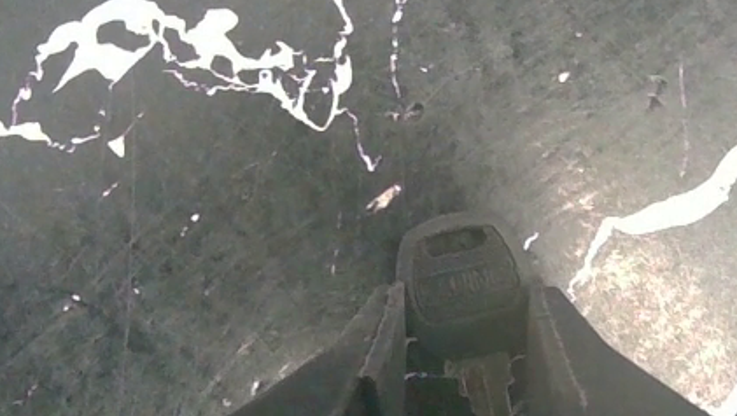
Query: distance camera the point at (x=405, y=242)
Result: ~0.153 m
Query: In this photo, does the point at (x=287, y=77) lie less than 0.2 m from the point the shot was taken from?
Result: Yes
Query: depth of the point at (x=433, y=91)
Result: ~0.156 m
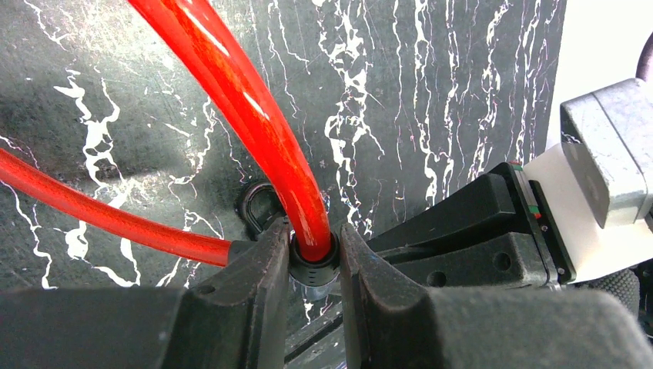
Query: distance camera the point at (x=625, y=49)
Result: ~0.543 m
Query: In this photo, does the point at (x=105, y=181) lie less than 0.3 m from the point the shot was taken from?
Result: Yes
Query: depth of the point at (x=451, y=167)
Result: ~0.462 m
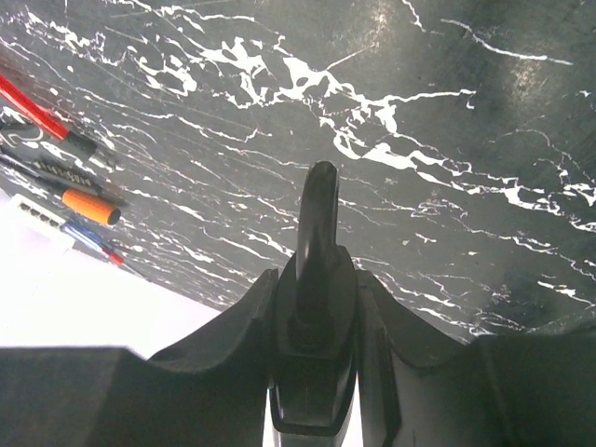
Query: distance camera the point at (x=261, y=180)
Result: ~0.318 m
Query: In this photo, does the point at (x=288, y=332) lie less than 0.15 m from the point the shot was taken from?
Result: Yes
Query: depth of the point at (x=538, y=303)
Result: ~0.304 m
